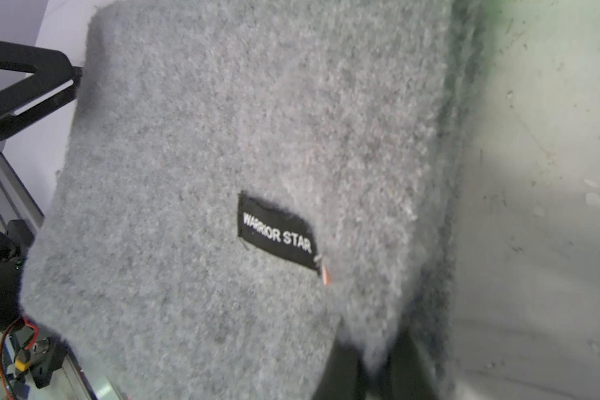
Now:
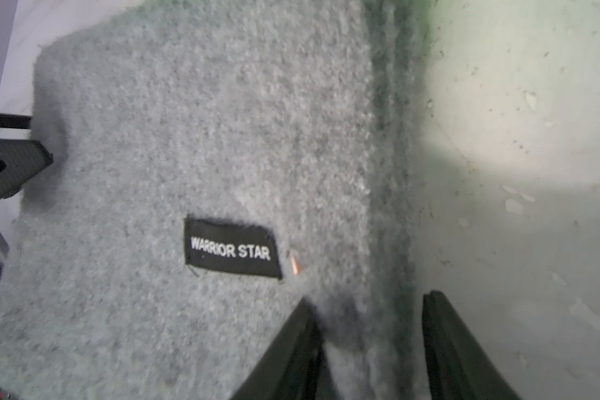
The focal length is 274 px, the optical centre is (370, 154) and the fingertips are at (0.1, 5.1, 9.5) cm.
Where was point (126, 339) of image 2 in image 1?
[176, 296]
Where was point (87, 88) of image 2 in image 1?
[151, 55]
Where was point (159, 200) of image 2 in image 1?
[217, 172]
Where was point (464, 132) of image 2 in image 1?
[546, 125]
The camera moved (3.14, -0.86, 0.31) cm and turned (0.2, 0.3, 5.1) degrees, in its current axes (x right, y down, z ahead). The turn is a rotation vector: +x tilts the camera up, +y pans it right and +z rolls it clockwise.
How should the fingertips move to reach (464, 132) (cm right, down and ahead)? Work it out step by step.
Match in image 1: (546, 125)
Lens distortion: small
With the camera's turn undone = (546, 125) rotated by (-0.2, -0.3, -5.1) degrees = (541, 111)
Shift in x = 541 − 464 = 77 px
Pixels from centre = 541 − 370 = 171 px
Depth = (focal length × move right − pixels from centre × move ahead) / shift = (274 × 3.14 − 171 × 0.31) / 77 = (860.36 − 53.01) / 77 = 807.35 / 77 = 10.5 cm
Right of the camera = (x − centre x) × depth / focal length = (464 − 370) × 10.5 / 274 = 3.6 cm
Down from the camera = (y − centre y) × depth / focal length = (132 − 154) × 10.5 / 274 = -0.8 cm
Offset = (right, down, depth) − fingertips = (3.6, -0.8, 10.5) − (0.1, 5.1, 9.5) = (3.5, -5.9, 1.0) cm
Between the fingers? no
